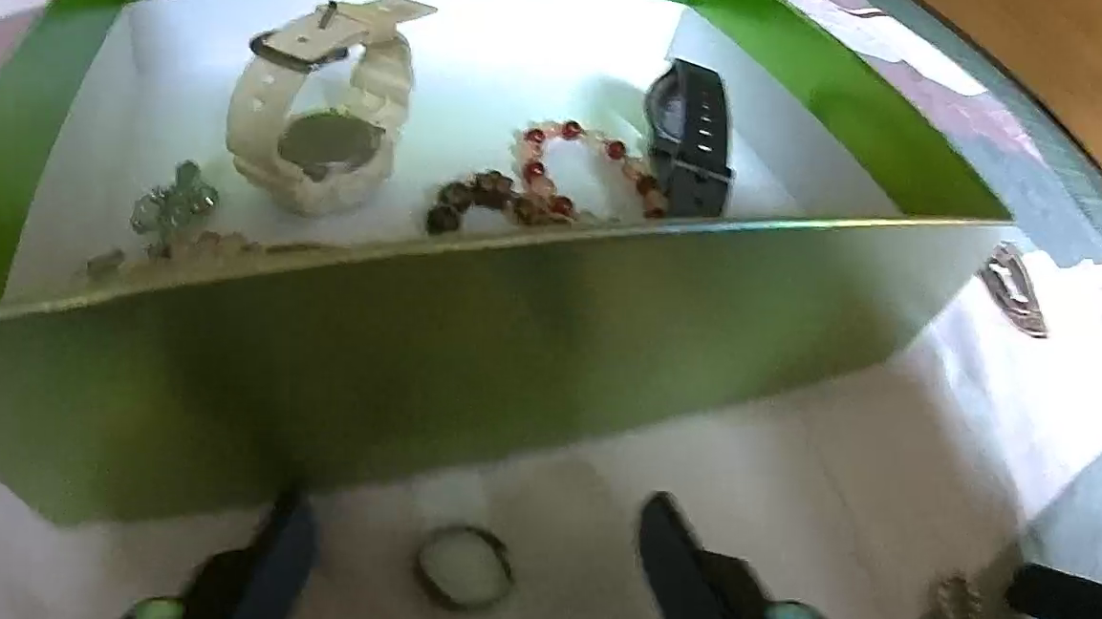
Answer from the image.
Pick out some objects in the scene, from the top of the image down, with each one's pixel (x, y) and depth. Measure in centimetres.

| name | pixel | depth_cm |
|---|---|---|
| black wristwatch | [686, 108] | 18.0 |
| red beaded bracelet | [536, 180] | 19.4 |
| brown beaded bracelet | [491, 189] | 18.4 |
| small silver jewelry | [462, 567] | 11.9 |

